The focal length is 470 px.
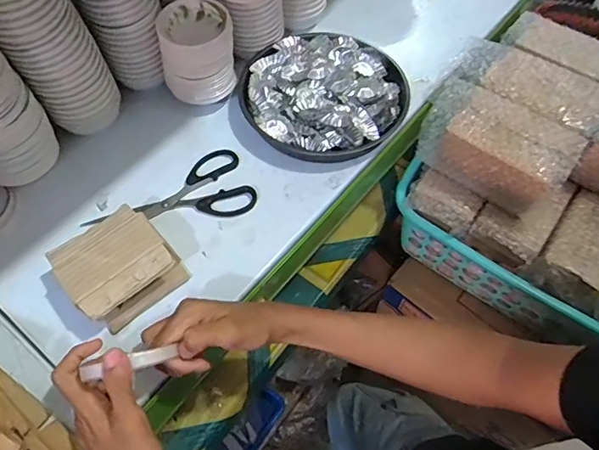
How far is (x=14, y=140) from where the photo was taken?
518mm

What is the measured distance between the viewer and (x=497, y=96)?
0.58 metres

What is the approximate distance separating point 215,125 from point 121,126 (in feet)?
0.40

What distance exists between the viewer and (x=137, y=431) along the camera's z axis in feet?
1.18

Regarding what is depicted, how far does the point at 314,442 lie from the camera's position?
3.822 feet

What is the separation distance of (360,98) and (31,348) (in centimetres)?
46.0

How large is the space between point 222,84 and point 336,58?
0.510 feet

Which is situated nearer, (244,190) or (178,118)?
(244,190)

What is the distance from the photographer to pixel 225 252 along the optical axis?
53.0 cm

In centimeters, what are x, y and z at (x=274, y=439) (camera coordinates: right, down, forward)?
(-5.9, 50.8, 112.3)

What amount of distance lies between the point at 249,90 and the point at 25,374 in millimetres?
402

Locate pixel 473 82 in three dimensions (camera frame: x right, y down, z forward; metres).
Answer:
(0.214, -0.175, 0.584)

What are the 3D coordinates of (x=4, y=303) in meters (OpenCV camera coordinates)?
(-0.309, 0.082, 0.496)

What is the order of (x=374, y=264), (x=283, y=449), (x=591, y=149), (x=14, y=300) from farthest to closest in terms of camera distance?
1. (x=283, y=449)
2. (x=374, y=264)
3. (x=591, y=149)
4. (x=14, y=300)

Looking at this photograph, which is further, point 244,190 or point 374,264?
point 374,264

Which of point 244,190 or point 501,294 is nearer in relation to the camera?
point 244,190

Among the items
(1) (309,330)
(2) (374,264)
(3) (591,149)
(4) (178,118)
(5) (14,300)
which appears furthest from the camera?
(2) (374,264)

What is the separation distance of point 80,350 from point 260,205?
24.1cm

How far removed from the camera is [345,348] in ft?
1.49

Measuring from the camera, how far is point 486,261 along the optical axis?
1.980ft

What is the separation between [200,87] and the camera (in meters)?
0.61

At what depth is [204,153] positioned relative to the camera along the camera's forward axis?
0.60 m

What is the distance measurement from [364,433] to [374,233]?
1.149ft
